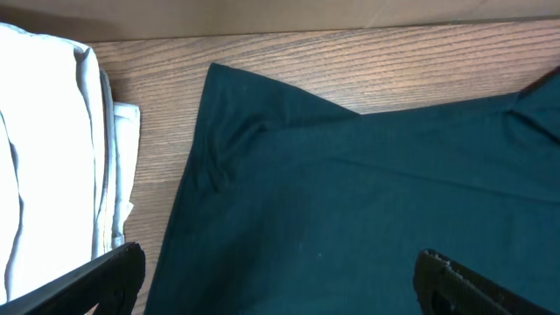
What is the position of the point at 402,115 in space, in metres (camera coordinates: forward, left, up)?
(0.346, -0.149, 0.052)

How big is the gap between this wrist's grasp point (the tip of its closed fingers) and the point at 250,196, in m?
0.224

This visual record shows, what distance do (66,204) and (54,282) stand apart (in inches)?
8.47

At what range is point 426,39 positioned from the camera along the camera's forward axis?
0.361m

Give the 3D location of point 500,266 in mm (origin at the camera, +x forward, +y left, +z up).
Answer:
(335, -262, -129)

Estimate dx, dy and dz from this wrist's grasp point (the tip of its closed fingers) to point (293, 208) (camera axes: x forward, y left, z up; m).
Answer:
(0.224, -0.015, -0.023)

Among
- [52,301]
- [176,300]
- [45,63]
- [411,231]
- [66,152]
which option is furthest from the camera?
[411,231]

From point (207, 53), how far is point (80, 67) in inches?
5.52

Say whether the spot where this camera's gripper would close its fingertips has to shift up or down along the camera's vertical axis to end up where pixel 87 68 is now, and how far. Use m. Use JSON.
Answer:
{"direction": "up", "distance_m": 0.107}

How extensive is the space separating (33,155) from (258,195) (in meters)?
0.202

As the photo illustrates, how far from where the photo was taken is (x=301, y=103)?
1.098 feet

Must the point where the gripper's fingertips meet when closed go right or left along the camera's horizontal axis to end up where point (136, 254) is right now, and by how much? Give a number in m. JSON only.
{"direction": "left", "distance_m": 0.046}

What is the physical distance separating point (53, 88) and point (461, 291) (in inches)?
11.03

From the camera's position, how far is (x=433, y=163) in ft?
1.122

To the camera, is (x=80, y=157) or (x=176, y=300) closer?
(x=80, y=157)

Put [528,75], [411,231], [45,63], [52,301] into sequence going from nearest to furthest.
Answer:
[52,301] < [45,63] < [411,231] < [528,75]

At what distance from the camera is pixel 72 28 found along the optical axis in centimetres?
28.4

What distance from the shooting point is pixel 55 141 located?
23.2 centimetres

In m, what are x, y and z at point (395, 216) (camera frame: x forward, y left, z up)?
(0.330, -0.134, -0.068)

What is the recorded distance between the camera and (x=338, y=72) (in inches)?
13.57

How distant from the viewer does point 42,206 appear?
231 millimetres

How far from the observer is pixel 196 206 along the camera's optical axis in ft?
1.016

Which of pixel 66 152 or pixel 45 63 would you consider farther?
pixel 66 152

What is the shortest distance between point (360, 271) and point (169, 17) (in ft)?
1.106

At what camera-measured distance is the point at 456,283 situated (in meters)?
0.074

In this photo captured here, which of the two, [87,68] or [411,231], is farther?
[411,231]

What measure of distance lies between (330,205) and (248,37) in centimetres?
22.0
